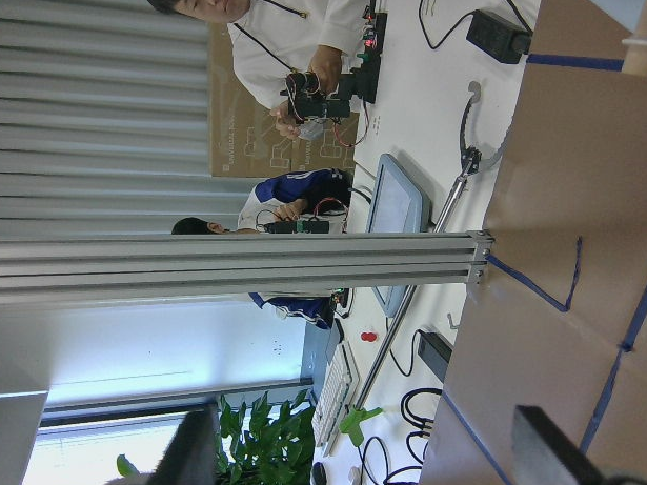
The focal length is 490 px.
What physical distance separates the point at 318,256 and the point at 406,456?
26.04 inches

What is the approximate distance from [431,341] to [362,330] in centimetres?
38.7

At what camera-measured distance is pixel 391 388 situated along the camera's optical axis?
3.563 ft

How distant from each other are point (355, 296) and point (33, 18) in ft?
8.965

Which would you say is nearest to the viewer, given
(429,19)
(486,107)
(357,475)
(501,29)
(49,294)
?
(49,294)

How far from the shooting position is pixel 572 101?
1.628 ft

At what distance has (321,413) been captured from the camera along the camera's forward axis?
59.84 inches

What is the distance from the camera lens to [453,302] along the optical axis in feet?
2.768

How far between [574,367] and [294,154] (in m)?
2.610

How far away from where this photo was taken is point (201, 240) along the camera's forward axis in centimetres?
51.7

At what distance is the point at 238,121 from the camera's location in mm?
2845

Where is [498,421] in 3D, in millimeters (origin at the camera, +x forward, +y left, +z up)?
(621, -222, -227)

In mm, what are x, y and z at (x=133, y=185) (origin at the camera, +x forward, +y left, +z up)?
(3288, 1278, 382)

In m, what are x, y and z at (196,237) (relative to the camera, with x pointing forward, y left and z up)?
(0.519, 0.135, 0.006)

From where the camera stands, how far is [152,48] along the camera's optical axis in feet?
9.888

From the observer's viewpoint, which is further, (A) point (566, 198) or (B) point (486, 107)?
(B) point (486, 107)

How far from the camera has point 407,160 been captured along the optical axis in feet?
3.285

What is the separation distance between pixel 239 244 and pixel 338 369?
34.95 inches

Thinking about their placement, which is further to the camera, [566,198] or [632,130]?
[566,198]

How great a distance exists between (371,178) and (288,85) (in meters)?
0.302

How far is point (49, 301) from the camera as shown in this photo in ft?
1.595

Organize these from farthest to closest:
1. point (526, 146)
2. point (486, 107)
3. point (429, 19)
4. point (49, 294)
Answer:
point (429, 19), point (486, 107), point (526, 146), point (49, 294)

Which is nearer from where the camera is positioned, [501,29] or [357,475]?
[501,29]
